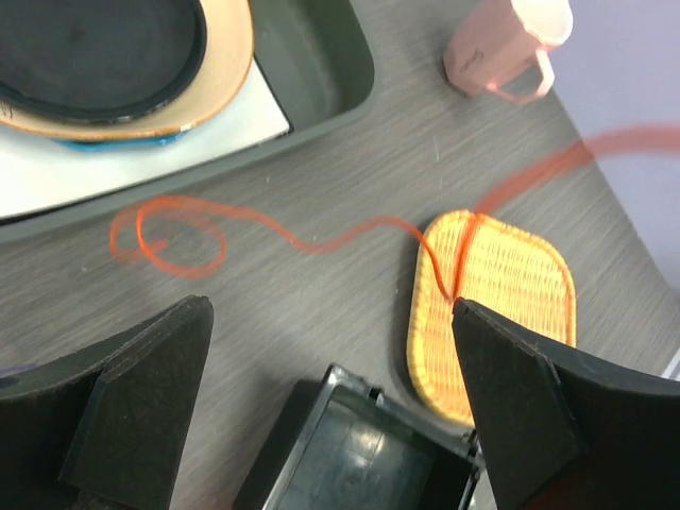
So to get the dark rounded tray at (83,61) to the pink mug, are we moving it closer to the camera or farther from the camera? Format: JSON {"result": "farther"}
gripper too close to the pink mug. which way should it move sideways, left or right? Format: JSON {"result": "left"}
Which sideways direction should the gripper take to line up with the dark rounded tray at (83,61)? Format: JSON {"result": "left"}
